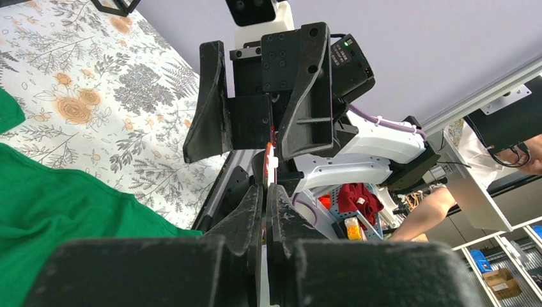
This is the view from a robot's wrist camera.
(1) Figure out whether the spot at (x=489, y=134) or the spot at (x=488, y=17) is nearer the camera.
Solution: The spot at (x=488, y=17)
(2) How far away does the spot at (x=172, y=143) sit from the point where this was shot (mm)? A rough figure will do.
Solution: About 499 millimetres
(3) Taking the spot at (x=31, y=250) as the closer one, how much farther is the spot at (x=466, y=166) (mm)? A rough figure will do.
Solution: About 566 millimetres
